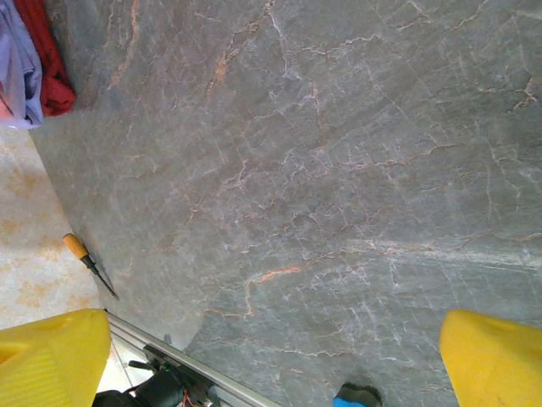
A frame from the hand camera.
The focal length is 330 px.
**Question:** Along the viewing direction, how far away is point (176, 67)? Tell me briefly.
**Answer:** Point (176, 67) has a depth from the camera of 11.0 in.

**Question:** Of point (461, 308) and point (94, 362), which has the smaller depth? Tell me briefly.
**Answer:** Of point (461, 308) and point (94, 362), nearest the camera position is point (94, 362).

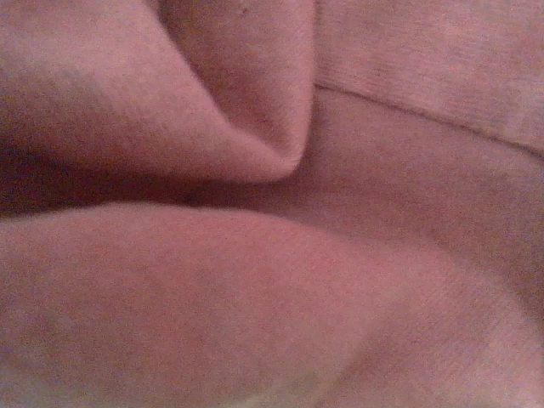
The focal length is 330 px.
**Question:** Along the viewing direction, how far away is point (341, 62)? Tell me briefly.
**Answer:** Point (341, 62) has a depth from the camera of 2.7 in.

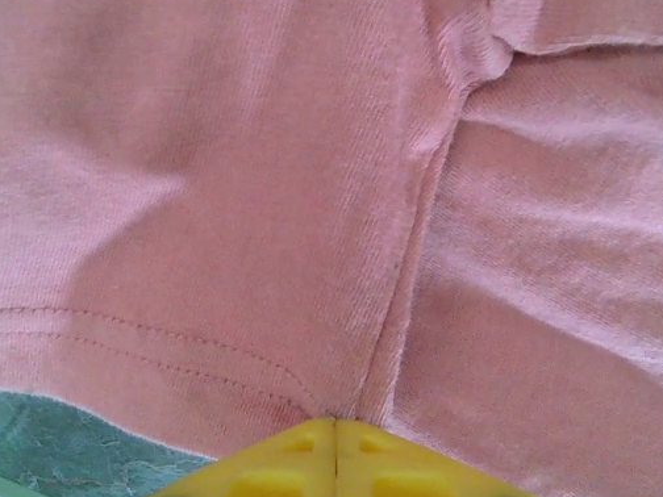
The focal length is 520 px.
**Question:** Along the viewing direction, how far away is point (625, 402)? Tell me briefly.
**Answer:** Point (625, 402) has a depth from the camera of 4.1 in.

